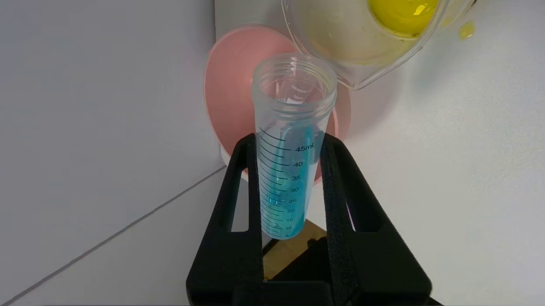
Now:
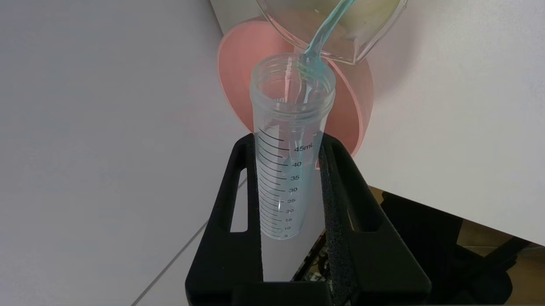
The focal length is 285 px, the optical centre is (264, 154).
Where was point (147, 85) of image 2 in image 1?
[124, 56]
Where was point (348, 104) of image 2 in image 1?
hidden
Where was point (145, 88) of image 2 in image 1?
[121, 58]
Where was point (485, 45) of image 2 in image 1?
[446, 117]
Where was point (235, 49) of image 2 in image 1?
[230, 50]
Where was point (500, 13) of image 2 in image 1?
[463, 94]
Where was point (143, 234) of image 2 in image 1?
[59, 216]
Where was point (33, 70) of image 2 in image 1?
out of view
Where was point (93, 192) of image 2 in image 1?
[18, 149]
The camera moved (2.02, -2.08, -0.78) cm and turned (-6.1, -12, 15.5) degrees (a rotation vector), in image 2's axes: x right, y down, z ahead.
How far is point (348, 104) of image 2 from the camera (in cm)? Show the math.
In image 1: hidden, so can't triangulate
Depth by eye: about 27.7 cm
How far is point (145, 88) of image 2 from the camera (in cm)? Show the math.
In image 1: (121, 58)
Lens distortion: small
With the camera's turn undone = (121, 58) rotated by (6.1, 12, -15.5) degrees = (163, 66)
Parallax in y = 66 - 88 = -22 px
Pixels from centre = 66 - 154 = -88 px
Depth = (focal length * move down - pixels from centre * move ahead) / parallax = (285 * (-2.08) - (-88) * (-0.78)) / (-22) = (-592.8 - 68.64) / (-22) = -661.44 / (-22) = 30.1 cm
